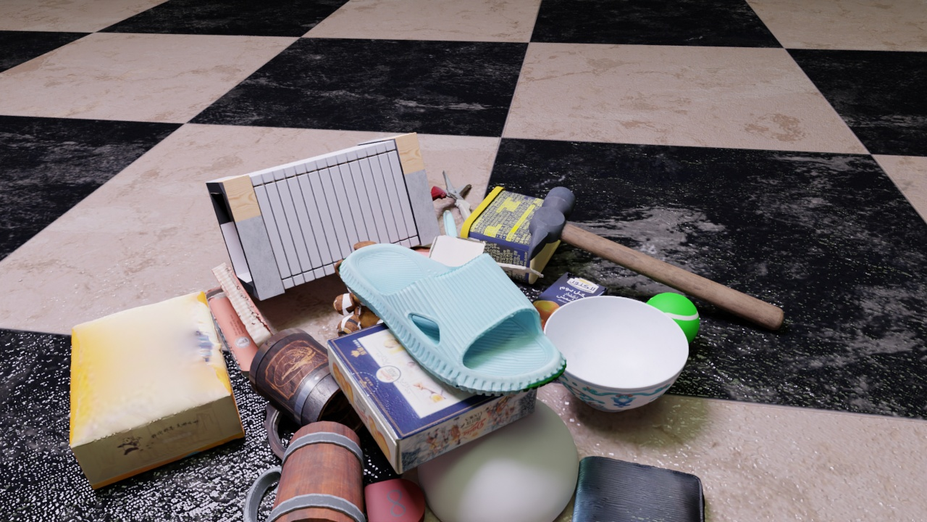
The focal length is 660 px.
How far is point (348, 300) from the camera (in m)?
0.758
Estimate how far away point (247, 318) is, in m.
0.774
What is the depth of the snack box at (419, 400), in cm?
61.2
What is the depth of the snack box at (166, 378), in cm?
69.7
